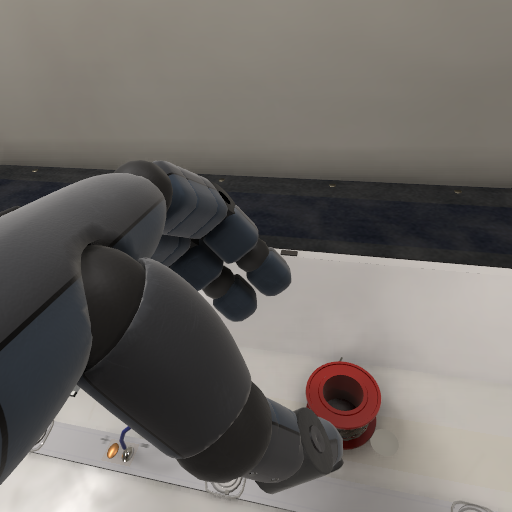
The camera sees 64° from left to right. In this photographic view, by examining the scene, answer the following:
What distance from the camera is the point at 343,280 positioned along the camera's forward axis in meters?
0.254

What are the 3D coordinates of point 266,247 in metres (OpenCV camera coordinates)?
(0.004, -0.003, 0.164)

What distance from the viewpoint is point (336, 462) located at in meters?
0.121

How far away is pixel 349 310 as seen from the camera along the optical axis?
247mm

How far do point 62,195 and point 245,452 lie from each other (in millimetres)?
64

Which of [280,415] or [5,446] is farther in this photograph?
[280,415]

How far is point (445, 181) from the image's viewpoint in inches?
19.04

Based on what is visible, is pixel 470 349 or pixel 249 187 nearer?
pixel 470 349

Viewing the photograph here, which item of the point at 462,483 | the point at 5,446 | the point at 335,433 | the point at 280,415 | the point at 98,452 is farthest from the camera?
the point at 98,452

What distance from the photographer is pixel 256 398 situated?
90 millimetres

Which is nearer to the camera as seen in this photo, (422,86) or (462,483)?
(462,483)

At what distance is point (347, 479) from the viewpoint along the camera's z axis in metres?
0.188

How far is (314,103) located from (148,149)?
0.231 meters

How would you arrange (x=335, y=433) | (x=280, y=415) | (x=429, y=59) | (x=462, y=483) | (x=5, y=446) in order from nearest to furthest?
(x=5, y=446) < (x=280, y=415) < (x=335, y=433) < (x=462, y=483) < (x=429, y=59)

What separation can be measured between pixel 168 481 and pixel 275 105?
15.77 inches

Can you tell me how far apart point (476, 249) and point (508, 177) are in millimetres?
148

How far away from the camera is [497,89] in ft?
1.344

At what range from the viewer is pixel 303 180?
49.5 cm

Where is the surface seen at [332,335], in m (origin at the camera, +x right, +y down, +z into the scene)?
(0.046, 0.048, 0.244)

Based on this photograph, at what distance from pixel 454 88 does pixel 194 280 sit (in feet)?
1.274

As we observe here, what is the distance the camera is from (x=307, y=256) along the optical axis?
0.264 metres

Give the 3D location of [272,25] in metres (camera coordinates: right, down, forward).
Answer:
(0.017, -0.237, 0.418)

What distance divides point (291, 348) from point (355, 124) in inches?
12.37
